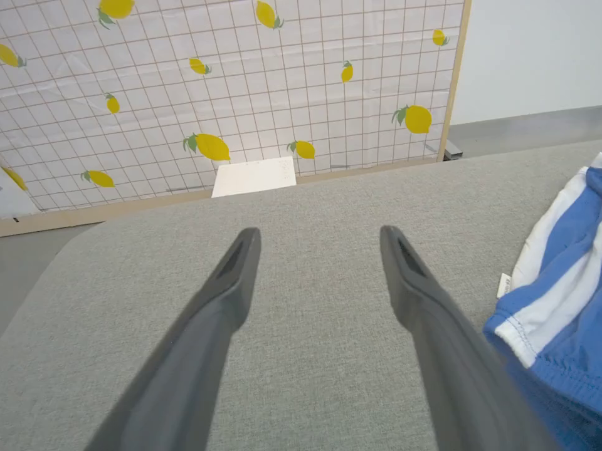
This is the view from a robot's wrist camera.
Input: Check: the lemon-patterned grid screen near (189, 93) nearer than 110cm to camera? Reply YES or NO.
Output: YES
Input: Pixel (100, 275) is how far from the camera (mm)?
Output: That's 321mm.
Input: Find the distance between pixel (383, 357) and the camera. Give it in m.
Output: Roughly 0.215m from the viewpoint.
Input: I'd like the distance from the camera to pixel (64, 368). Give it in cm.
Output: Maybe 24.7cm.
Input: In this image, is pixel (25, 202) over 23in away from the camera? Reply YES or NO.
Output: YES
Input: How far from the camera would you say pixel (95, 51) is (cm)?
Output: About 66.0cm from the camera.
